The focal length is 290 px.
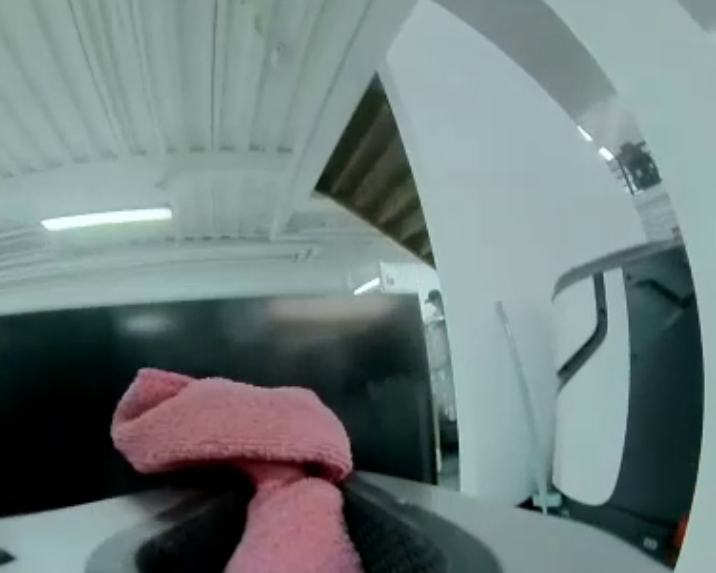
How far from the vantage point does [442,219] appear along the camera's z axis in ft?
4.114

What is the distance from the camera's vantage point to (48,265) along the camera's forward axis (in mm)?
2217

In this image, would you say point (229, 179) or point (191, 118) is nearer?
point (191, 118)

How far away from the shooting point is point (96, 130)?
1.455 meters

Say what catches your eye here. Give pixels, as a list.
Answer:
- fridge [65,402]
- cloth [237,433]

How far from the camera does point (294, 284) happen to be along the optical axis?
3960 mm

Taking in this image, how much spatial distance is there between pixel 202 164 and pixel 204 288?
5.968ft

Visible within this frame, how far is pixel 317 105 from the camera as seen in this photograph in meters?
1.740

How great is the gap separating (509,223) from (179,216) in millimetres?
3071

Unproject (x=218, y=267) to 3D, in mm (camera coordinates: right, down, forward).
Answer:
(-1829, -294, 3531)

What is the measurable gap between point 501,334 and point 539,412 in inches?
18.06

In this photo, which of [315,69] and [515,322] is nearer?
[515,322]

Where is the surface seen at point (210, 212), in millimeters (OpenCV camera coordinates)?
(-1600, -877, 2929)

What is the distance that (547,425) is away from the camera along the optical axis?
126.4 cm

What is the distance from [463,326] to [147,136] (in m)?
2.433

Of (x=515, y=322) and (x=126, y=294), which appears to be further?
(x=126, y=294)

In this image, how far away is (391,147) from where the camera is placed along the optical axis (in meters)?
2.285

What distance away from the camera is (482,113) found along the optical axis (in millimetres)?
1706
